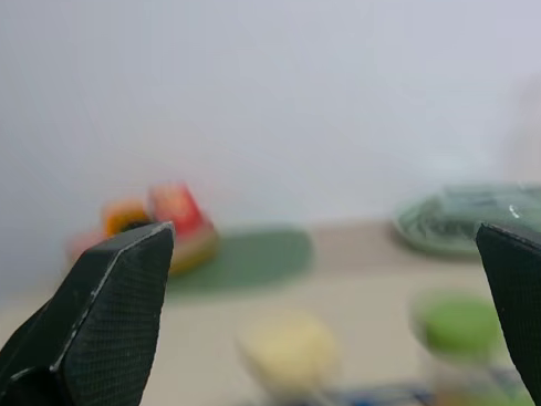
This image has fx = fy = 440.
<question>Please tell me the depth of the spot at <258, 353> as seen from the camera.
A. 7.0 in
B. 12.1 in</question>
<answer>A</answer>
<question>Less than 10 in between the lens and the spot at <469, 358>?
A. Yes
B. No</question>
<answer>A</answer>
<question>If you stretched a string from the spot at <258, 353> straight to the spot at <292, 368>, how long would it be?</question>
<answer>0.6 in.</answer>
